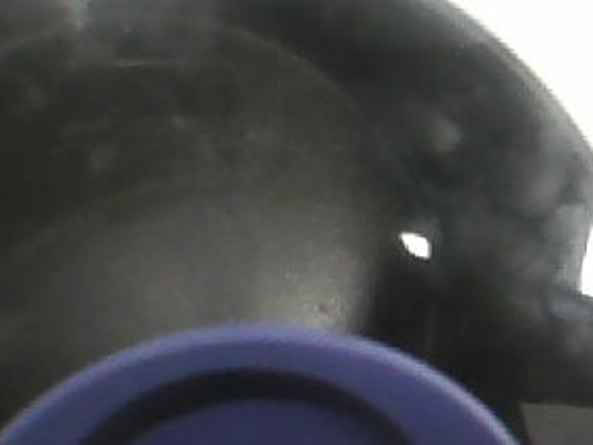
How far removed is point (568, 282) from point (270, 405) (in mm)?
132

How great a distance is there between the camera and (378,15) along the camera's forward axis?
20.7 cm

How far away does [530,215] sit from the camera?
8.38 inches

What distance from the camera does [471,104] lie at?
21.0 centimetres

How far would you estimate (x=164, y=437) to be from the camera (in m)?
0.095

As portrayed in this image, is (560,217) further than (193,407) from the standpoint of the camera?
Yes

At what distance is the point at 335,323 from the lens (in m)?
0.217

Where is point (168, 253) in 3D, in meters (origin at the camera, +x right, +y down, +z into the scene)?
(-0.026, 0.006, 0.208)

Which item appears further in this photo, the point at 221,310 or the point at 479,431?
the point at 221,310

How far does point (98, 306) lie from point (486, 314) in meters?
0.079

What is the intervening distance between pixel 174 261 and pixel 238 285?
0.014 metres

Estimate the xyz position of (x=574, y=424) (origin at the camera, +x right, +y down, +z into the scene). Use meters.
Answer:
(0.028, 0.021, 0.107)

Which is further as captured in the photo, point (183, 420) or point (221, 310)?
point (221, 310)

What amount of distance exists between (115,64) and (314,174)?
1.80 inches

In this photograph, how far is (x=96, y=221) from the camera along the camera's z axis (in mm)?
205

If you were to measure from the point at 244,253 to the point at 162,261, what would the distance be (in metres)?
0.017

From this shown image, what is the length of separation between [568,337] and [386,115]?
0.058 m

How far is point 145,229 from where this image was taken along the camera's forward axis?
0.207 meters

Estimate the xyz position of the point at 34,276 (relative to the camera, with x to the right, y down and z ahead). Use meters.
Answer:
(-0.052, 0.011, 0.204)

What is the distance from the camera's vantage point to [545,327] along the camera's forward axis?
0.704 feet

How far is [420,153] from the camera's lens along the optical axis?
0.704 ft
